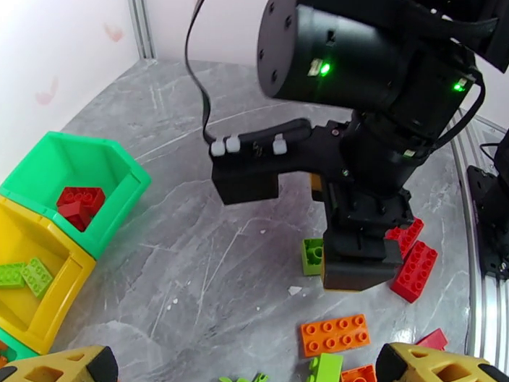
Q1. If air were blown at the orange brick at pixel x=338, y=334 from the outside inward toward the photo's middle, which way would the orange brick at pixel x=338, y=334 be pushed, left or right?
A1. left

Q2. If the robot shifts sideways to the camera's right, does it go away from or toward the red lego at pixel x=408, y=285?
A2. toward

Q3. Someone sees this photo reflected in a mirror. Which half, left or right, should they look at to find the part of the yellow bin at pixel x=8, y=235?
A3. right

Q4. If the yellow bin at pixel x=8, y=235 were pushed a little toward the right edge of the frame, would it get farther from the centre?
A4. no

